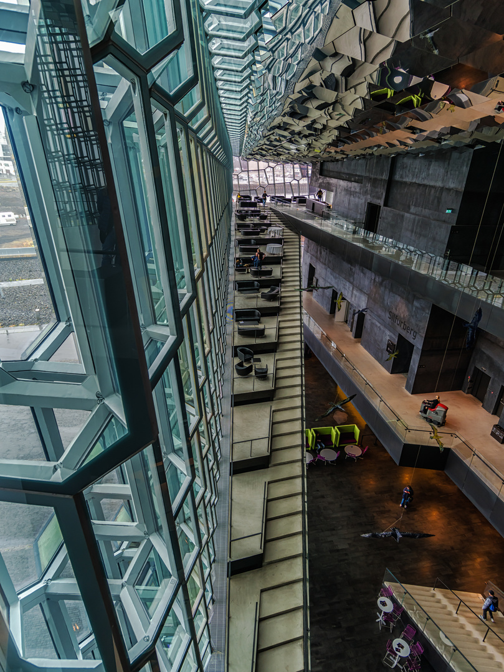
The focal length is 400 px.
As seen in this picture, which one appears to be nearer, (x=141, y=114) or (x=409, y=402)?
(x=141, y=114)

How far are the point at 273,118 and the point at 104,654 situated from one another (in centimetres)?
1903

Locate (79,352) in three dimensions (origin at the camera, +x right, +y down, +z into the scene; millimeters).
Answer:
(-891, 85, 2066)

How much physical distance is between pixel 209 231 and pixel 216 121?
17.8 feet

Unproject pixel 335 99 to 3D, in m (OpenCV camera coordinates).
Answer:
(2.50, -7.11, 12.00)

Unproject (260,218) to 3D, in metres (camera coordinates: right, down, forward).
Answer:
(0.73, -10.60, 35.94)

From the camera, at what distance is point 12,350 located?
1.81 metres

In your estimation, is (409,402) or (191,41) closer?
(191,41)

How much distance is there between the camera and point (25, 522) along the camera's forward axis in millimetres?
1855

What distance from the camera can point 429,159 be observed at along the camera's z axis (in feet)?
61.3

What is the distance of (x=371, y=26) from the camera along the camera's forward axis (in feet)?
21.1

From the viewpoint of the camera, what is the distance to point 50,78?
166 centimetres

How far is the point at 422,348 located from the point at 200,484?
15.2 m

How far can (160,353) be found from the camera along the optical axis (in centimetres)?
355

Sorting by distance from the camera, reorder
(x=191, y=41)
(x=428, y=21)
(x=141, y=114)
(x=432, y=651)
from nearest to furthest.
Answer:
1. (x=141, y=114)
2. (x=191, y=41)
3. (x=428, y=21)
4. (x=432, y=651)

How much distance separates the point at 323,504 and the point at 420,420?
539cm

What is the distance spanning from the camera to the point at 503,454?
576 inches

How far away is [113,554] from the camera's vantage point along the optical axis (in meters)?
4.71

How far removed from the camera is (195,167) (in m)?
7.71

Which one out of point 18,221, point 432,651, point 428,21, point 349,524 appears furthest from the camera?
point 349,524

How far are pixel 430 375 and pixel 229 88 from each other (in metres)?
15.1

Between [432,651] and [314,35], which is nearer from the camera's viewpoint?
[314,35]

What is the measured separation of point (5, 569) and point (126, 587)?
250 centimetres
